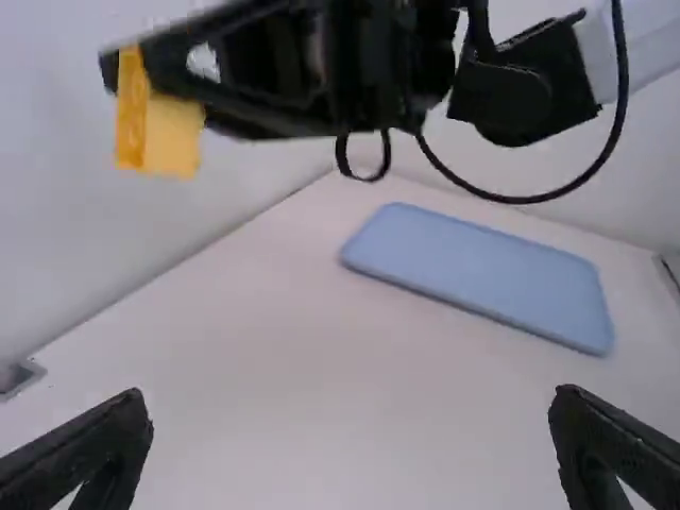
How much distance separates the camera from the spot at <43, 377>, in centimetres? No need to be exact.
36 cm.
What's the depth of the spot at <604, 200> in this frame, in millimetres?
841 mm.
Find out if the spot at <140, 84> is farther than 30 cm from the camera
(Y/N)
N.
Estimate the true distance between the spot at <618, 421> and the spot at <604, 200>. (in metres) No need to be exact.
0.91 m.
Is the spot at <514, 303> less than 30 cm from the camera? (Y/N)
N.
